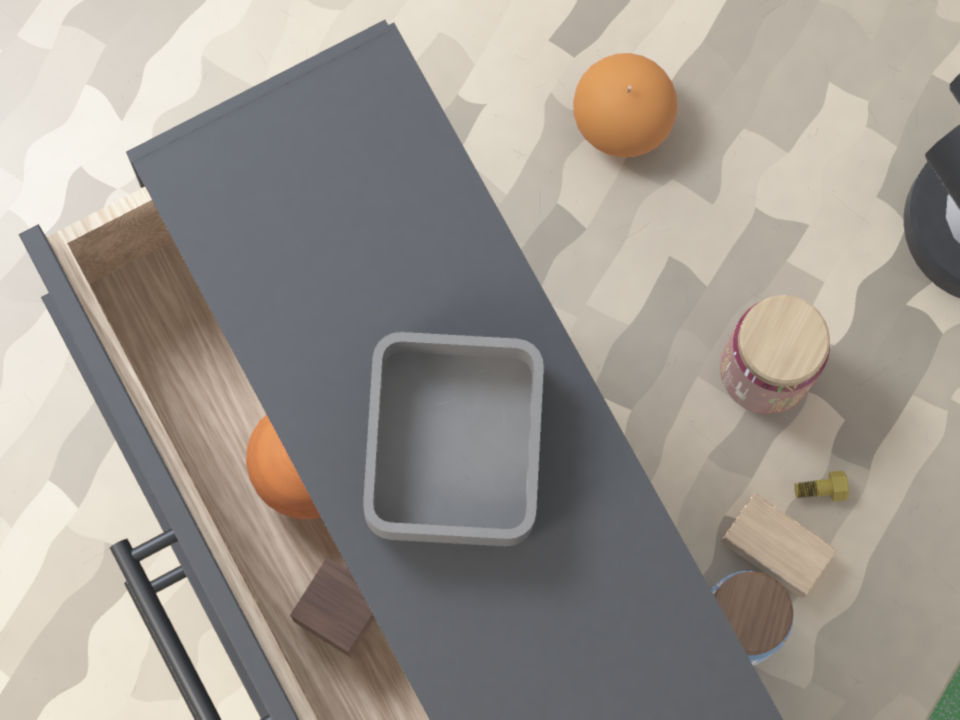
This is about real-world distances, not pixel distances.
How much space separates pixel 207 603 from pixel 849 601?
580mm

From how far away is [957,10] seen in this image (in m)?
1.985

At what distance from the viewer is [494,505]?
1360mm

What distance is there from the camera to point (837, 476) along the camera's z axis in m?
1.897

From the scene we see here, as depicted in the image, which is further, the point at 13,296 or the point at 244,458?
the point at 13,296

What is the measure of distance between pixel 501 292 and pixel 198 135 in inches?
7.03

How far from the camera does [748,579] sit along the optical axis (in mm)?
1803

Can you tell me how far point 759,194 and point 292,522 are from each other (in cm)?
59.5

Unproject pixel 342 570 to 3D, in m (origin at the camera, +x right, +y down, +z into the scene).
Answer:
(-0.074, 0.114, 1.449)

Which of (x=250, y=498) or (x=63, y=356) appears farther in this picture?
(x=63, y=356)

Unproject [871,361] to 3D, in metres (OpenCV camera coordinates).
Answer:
(0.282, 0.001, 1.932)

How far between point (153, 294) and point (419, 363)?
0.212 m

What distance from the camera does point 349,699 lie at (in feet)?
4.831

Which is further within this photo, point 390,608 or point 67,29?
point 67,29

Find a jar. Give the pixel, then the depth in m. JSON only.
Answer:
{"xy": [775, 354], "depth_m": 1.818}

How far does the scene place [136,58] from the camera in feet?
6.454

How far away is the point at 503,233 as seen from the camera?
54.77 inches

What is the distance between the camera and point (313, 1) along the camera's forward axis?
197.8 cm
